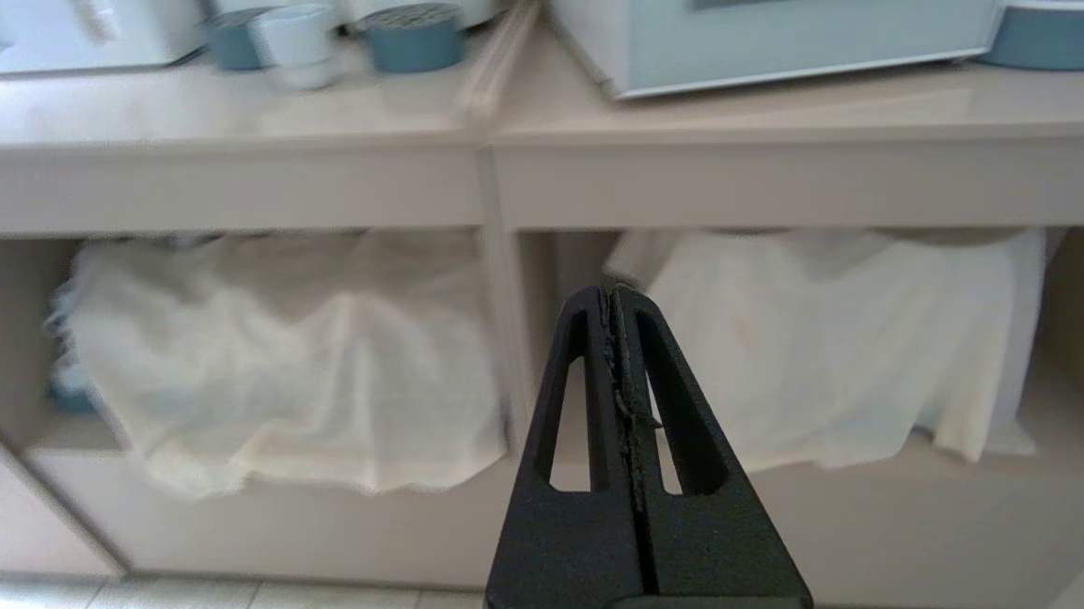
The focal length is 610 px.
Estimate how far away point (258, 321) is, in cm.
86.0
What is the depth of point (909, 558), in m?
0.937
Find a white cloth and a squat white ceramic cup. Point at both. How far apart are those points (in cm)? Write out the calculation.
White cloth: at (285, 353), depth: about 87.0 cm
Squat white ceramic cup: at (293, 29), depth: about 63.2 cm
Difference across the image: about 36.2 cm
Depth difference = 87.0 - 63.2 = 23.8 cm
Straight-line distance = sqrt(difference across the image^2 + depth difference^2) = sqrt(36.2^2 + 23.8^2) = 43.3 cm
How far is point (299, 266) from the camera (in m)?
0.912
